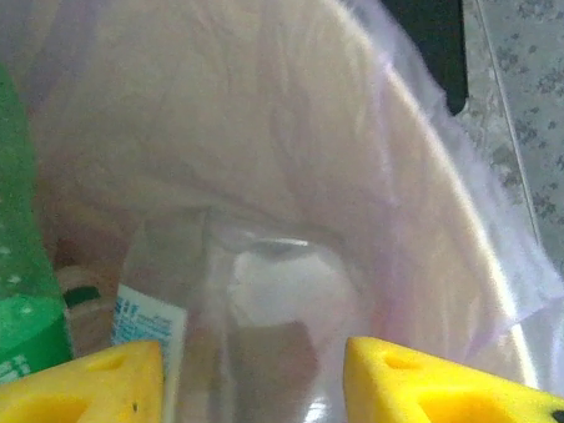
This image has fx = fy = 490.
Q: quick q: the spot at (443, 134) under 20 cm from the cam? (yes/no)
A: Yes
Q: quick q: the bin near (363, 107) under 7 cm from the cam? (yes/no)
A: No
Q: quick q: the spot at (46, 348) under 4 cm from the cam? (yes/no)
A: No
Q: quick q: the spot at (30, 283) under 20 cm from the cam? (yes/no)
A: Yes
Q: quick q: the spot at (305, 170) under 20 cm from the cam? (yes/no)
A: Yes
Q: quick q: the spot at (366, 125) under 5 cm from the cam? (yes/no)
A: No
